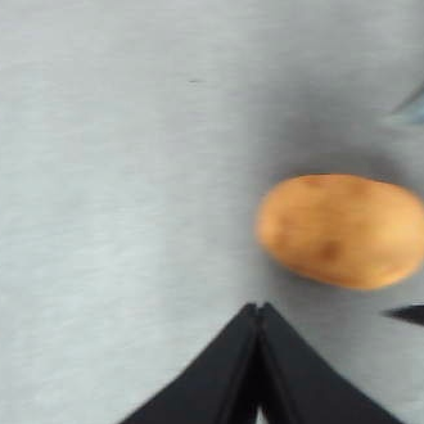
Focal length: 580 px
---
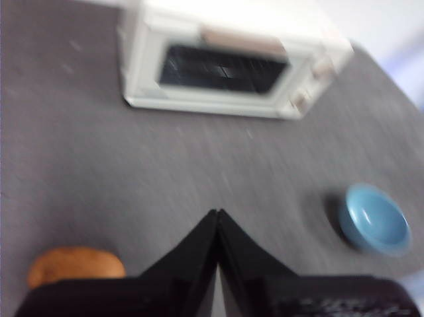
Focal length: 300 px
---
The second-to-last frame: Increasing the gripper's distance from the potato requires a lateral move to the left.
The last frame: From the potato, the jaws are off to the right as seen in the photo.
